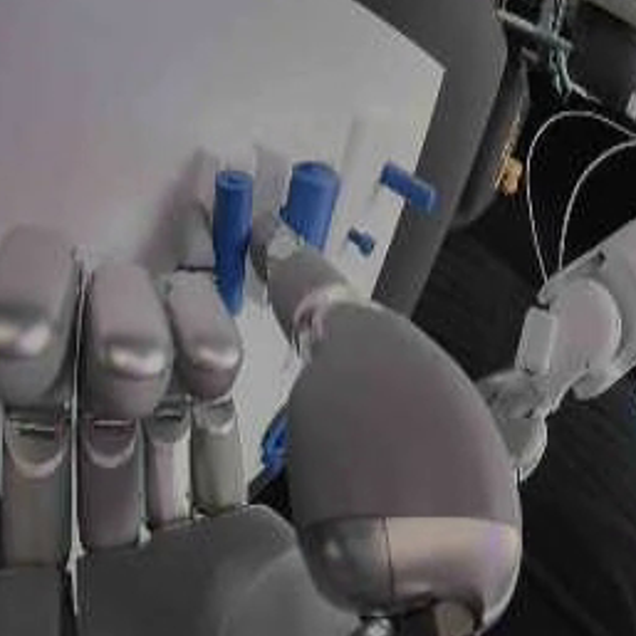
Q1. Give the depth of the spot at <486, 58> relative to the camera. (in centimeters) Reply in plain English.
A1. From where the picture was taken, the spot at <486, 58> is about 40.9cm away.

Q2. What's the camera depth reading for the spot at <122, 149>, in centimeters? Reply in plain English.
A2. In this image, the depth of the spot at <122, 149> is roughly 8.9cm.

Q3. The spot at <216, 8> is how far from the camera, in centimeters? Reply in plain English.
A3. The depth at the spot at <216, 8> is 9.2cm.

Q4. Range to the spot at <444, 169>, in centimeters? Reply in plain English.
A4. The spot at <444, 169> is at a depth of 44.5cm.

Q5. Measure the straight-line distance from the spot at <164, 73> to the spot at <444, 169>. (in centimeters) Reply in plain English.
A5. The distance from the spot at <164, 73> to the spot at <444, 169> is 43.6cm.

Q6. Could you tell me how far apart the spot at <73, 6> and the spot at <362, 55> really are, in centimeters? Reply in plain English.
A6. Measured in 3D, the distance from the spot at <73, 6> to the spot at <362, 55> is 15.4cm.

